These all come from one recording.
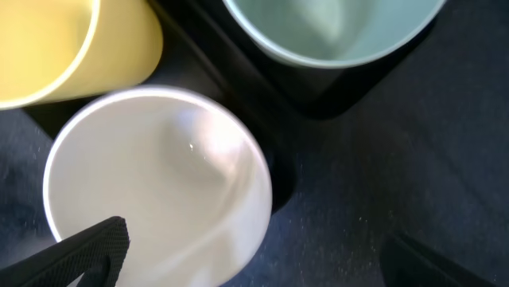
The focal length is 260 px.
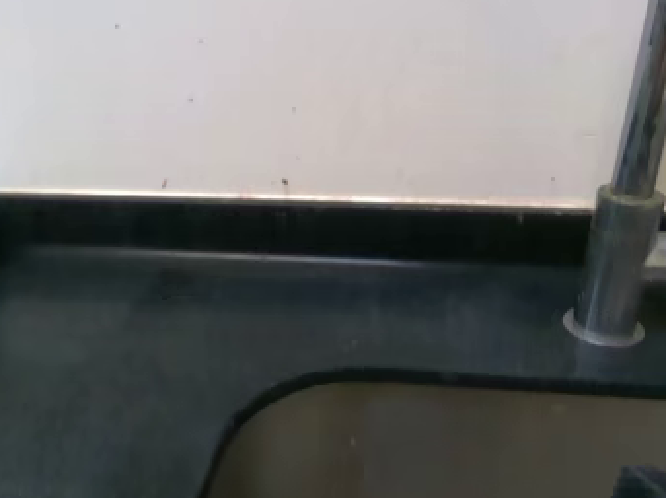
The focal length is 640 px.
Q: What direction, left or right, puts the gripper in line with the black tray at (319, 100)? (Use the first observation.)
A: right
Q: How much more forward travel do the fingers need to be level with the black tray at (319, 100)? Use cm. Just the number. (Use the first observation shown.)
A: 8.5
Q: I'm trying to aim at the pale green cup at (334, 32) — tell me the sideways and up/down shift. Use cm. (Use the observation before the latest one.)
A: right by 4.6, up by 6.0
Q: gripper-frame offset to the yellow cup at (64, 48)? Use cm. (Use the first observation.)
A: left by 11.0, up by 5.3, forward by 8.2
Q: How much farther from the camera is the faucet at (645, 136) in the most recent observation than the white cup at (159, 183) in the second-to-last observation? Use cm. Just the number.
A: 20.6
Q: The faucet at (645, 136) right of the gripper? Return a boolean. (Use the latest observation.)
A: true
